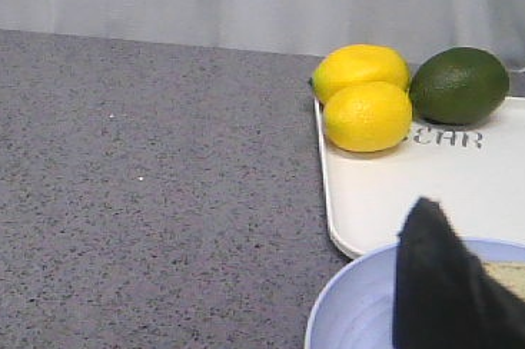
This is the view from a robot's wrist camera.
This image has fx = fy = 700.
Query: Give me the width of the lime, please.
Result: approx. 8.0cm
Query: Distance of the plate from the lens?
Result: approx. 37.8cm
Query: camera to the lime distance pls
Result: approx. 58.9cm
